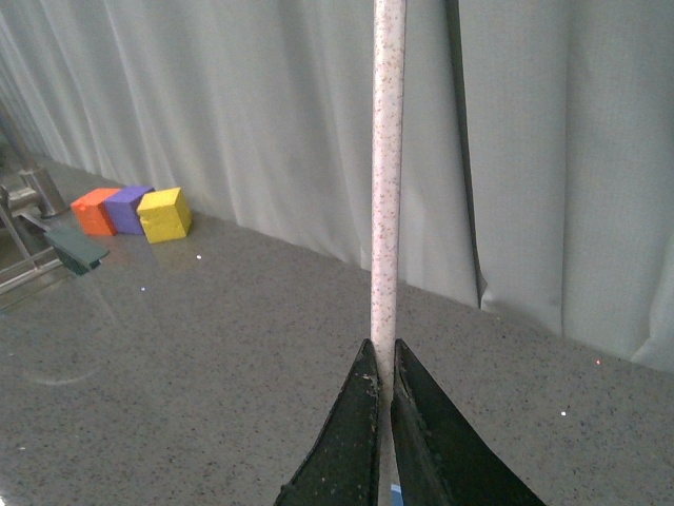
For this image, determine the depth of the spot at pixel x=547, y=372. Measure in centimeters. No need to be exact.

37 centimeters

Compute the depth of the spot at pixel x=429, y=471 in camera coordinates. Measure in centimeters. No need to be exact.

6 centimeters

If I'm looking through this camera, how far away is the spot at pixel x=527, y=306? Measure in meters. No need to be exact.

0.40 meters

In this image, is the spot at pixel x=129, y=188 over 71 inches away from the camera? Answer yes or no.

No

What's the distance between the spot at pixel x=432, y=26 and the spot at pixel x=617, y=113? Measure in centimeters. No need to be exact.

15 centimeters

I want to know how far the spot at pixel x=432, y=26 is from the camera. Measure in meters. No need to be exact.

0.32 meters

